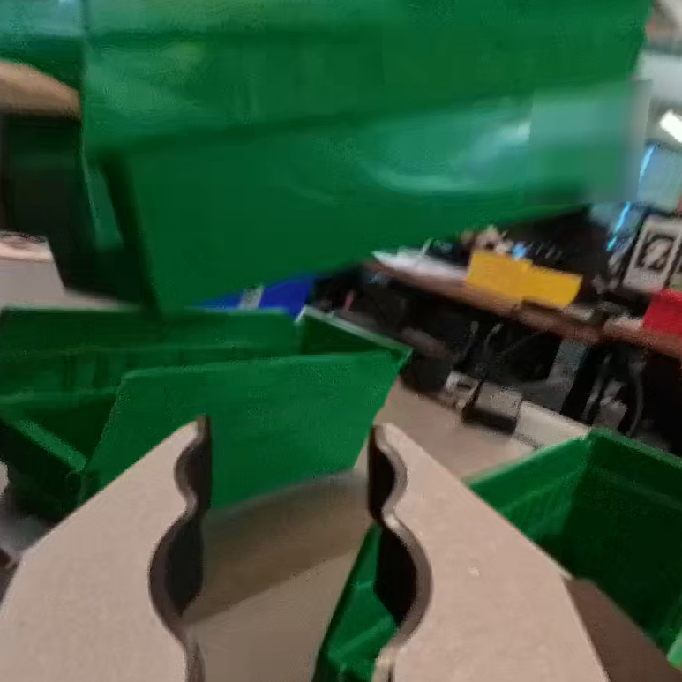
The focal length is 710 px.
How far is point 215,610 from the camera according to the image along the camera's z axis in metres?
0.332

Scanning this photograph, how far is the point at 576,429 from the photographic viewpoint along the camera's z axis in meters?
0.892

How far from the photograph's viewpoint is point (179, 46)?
0.211m

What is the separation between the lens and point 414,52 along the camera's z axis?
0.270m

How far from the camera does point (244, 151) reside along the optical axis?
236 millimetres

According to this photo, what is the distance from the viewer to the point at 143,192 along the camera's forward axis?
217 mm

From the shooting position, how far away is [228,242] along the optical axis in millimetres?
241

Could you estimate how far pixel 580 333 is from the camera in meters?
1.987

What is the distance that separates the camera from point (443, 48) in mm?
279

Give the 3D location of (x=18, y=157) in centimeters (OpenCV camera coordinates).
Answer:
(-11.5, -6.1, 26.2)
